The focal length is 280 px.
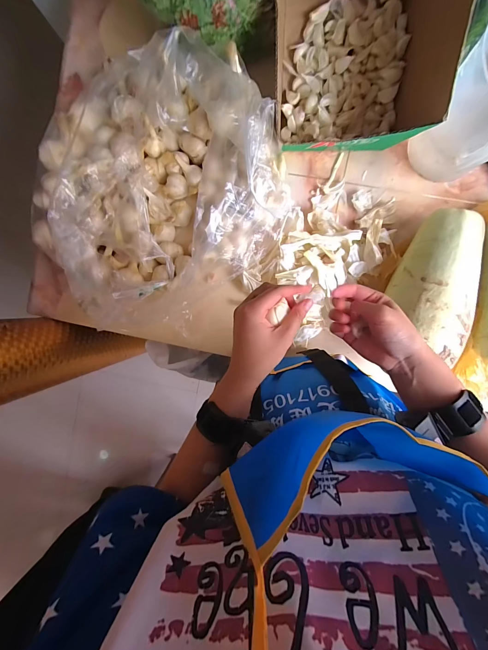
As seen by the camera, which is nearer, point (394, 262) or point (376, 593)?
point (376, 593)

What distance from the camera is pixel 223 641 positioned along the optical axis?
0.16 m

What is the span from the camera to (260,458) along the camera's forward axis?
226 millimetres

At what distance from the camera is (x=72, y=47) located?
577 mm

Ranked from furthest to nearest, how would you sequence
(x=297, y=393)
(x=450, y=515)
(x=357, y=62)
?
(x=357, y=62)
(x=297, y=393)
(x=450, y=515)

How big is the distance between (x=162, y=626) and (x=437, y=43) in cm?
68.9

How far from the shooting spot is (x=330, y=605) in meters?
0.16

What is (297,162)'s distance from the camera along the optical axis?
0.57 metres

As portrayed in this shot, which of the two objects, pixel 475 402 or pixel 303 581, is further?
pixel 475 402

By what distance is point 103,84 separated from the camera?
493mm

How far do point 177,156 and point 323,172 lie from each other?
0.29 metres

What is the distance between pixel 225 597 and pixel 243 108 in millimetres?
544

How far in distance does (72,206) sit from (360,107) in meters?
0.53

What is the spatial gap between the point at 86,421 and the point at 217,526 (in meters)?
1.68

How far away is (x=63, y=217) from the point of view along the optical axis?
0.46m

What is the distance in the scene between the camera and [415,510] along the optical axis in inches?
7.64

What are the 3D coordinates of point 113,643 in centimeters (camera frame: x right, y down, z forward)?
(-7.4, 18.1, 15.9)

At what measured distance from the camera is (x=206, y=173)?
52.9 cm

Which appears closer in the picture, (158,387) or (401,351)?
(401,351)

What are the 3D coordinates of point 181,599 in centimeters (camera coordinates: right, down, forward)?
(-4.0, 17.5, 17.9)

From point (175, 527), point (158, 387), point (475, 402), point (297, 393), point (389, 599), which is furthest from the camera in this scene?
point (158, 387)

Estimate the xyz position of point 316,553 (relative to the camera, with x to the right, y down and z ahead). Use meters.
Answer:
(0.047, 0.148, 0.181)

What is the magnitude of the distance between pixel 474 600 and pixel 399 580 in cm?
3.7
